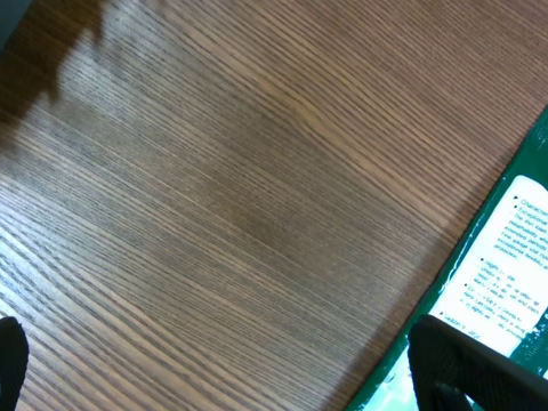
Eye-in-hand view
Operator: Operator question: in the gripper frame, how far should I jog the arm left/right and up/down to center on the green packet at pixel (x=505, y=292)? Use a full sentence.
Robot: To center the green packet at pixel (x=505, y=292) on the tool axis, the gripper moves 143mm to the right and 47mm down.
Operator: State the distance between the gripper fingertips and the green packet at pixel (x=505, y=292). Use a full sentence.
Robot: The distance separating the green packet at pixel (x=505, y=292) from the fingertips is 168mm.
